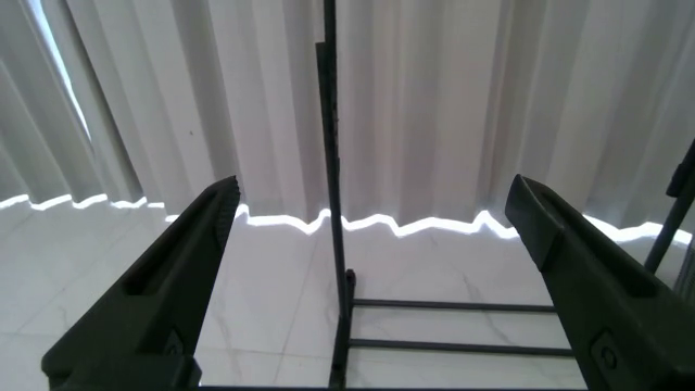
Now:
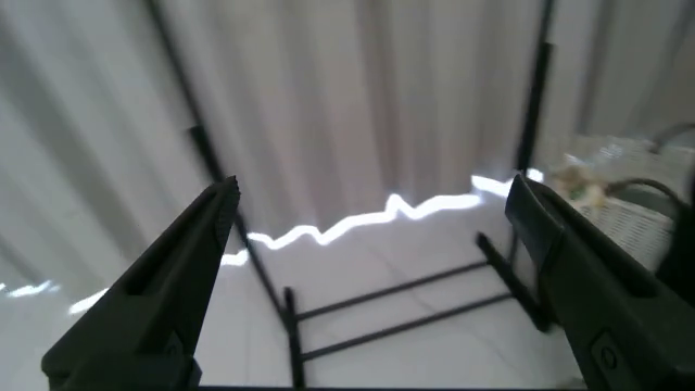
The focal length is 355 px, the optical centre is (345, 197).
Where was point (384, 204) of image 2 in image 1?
[473, 217]
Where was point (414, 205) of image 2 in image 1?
[506, 225]
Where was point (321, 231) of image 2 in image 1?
[399, 225]
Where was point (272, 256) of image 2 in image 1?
[346, 235]
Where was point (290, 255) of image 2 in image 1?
[363, 239]
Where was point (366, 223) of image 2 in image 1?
[447, 228]
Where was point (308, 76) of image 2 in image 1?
[435, 56]
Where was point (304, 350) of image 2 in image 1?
[352, 336]
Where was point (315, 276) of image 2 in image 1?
[382, 268]
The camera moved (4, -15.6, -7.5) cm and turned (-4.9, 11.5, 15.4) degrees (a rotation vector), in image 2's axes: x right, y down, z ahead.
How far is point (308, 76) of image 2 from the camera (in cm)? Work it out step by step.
In image 1: (435, 56)
Lens distortion: small
Corrected for the turn = (435, 56) rotated by (4.9, -11.5, -15.4) degrees = (320, 13)
Disparity in y = 13 − 76 = -63 px
Pixels from centre = 13 − 197 = -184 px
Depth = (focal length × move down − pixels from centre × move ahead) ÷ disparity = (355 × (-15.6) − (-184) × (-7.5)) ÷ (-63) = (-5538 − 1380) ÷ (-63) = -6918 ÷ (-63) = 109.8 cm
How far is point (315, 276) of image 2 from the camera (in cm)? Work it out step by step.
In image 1: (382, 268)
Lens distortion: small
Corrected for the turn = (382, 268) rotated by (4.9, -11.5, -15.4) degrees = (325, 234)
Disparity in y = 234 − 276 = -42 px
Pixels from centre = 234 − 197 = 37 px
Depth = (focal length × move down − pixels from centre × move ahead) ÷ disparity = (355 × (-15.6) − 37 × (-7.5)) ÷ (-42) = (-5538 − (-277.5)) ÷ (-42) = -5260.5 ÷ (-42) = 125.2 cm
